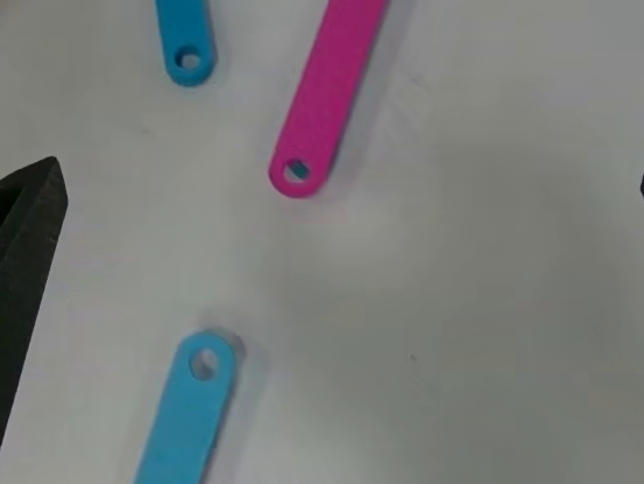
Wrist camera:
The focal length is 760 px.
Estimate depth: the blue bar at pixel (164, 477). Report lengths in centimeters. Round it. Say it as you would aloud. twenty-four centimetres
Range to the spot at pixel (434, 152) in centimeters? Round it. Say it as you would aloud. twenty-seven centimetres
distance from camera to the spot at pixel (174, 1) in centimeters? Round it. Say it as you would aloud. twenty-eight centimetres
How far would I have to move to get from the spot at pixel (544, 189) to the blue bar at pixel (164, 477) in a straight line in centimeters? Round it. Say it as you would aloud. sixteen centimetres
